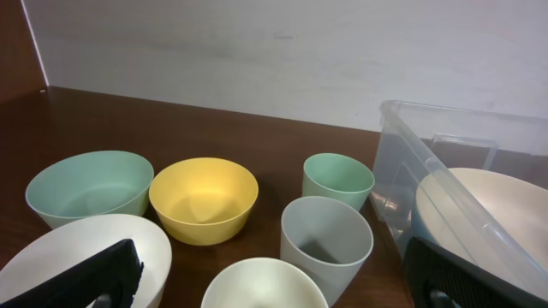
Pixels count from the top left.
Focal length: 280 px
[INFO] the container seen at [437, 138] camera depth: 38.9 centimeters
[INFO] breadth of the bowl seen at [204, 189]: 11.5 centimeters
[INFO] camera-to-bowl seen at [204, 189] distance: 36.9 centimeters
